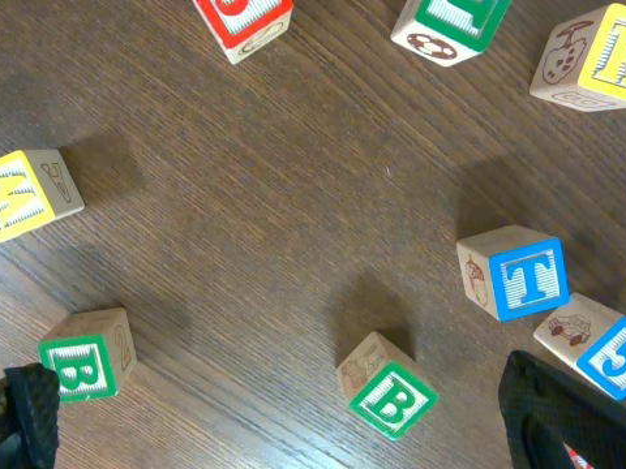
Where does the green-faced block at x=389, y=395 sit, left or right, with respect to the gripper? right
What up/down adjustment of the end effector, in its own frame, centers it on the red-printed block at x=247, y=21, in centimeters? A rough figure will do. 7 up
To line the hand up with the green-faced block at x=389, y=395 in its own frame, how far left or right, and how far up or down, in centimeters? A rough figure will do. 5 to the right, then 7 down
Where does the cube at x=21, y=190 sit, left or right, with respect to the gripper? left
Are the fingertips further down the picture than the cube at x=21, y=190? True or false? True
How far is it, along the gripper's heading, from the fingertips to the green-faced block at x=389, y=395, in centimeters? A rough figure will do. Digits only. 7
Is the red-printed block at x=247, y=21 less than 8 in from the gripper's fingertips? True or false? True
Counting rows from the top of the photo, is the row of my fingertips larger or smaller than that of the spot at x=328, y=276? Larger
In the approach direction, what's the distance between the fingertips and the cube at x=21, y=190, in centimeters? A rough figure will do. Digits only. 9
